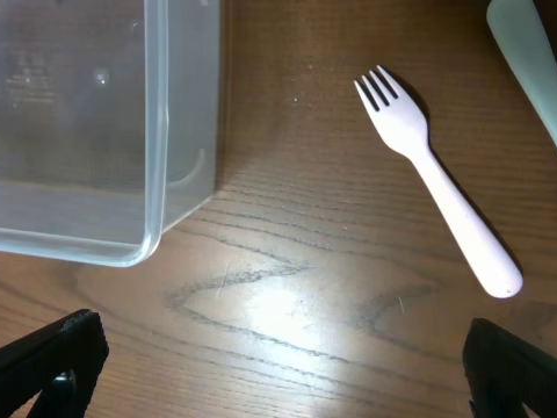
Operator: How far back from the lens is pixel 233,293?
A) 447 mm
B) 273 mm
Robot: B
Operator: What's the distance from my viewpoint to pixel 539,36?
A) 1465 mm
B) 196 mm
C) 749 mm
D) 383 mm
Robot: B
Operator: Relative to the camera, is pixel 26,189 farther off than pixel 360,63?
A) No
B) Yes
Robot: B
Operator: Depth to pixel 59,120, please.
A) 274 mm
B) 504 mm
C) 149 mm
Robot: A
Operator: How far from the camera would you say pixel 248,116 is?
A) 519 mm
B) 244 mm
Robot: B
